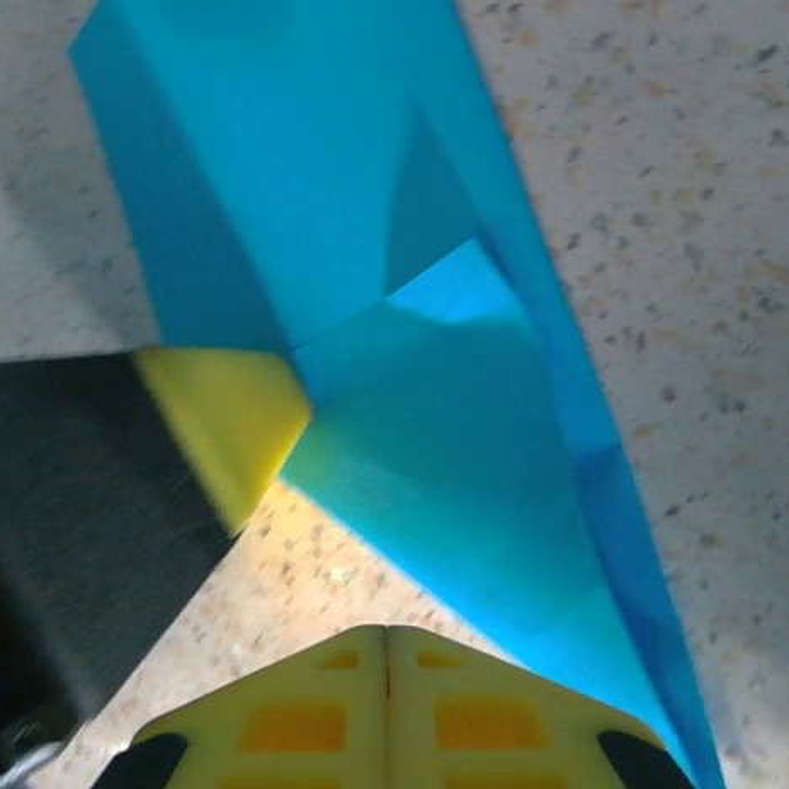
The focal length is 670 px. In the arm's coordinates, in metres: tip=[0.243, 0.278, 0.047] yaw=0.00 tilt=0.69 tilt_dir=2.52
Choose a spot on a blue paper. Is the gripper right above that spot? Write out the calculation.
Blue paper: pixel (315, 169)
Spot straight below the gripper: (497, 590)
Gap right in the picture ≈ -0.039 m
Gap up in the picture ≈ 0.081 m
Picture right, in the arm's axes = (cos(yaw), sin(yaw)) = (cos(0.00), sin(0.00)) = (1.000, 0.000)
Picture up, in the arm's axes = (-sin(yaw), cos(yaw)) = (0.000, 1.000)
Move = gap right · picture right + gap up · picture up = -0.039 · (1.000, 0.000) + 0.081 · (0.000, 1.000) = (-0.039, 0.081) m
Target = tip + move = (0.243, 0.278) + (-0.039, 0.081) = (0.204, 0.359) m
Length of the move = √((-0.039)² + 0.081²) = 0.090 m
Lined up (within 0.02 m)? 0.090 ≥ 0.02, so no
